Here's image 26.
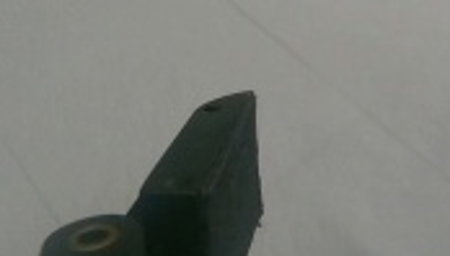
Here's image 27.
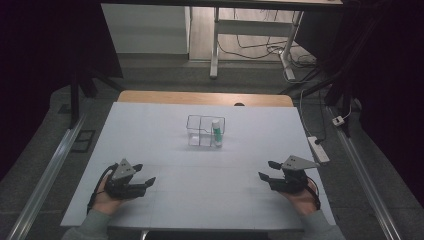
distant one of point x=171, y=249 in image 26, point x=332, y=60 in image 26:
point x=332, y=60 in image 26
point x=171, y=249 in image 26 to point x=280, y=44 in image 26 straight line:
5.5 inches
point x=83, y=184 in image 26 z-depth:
7.2 inches
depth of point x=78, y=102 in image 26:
8.0 inches
